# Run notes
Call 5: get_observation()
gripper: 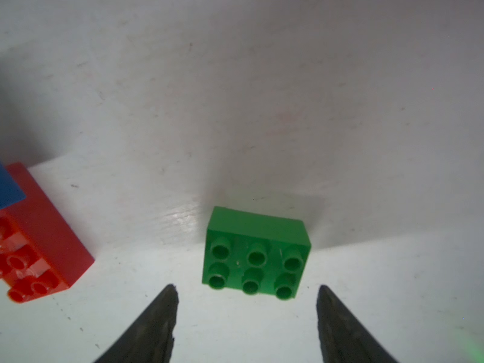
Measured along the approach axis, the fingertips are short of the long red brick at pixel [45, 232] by 1.9 centimetres.
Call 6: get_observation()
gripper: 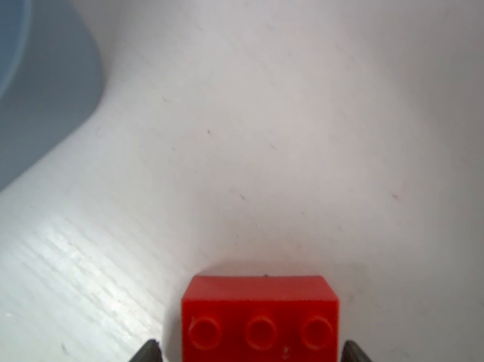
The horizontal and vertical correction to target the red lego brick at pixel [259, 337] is 0.4 centimetres right and 2.0 centimetres up.
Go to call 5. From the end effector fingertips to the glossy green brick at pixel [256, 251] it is 2.3 centimetres.
